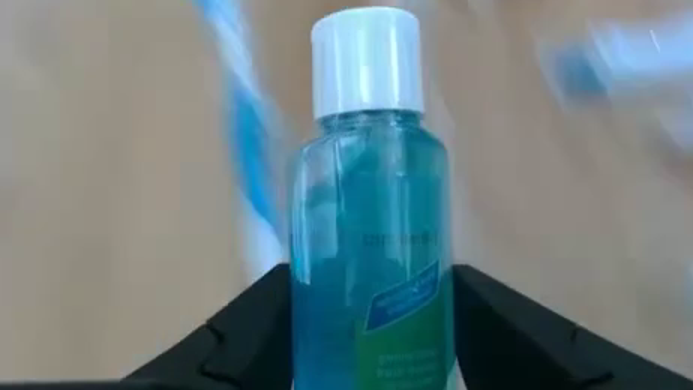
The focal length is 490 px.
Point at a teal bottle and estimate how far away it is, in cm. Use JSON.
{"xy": [372, 291], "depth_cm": 8.4}
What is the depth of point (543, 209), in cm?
15.3
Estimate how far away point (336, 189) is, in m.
0.087
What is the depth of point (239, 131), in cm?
18.1
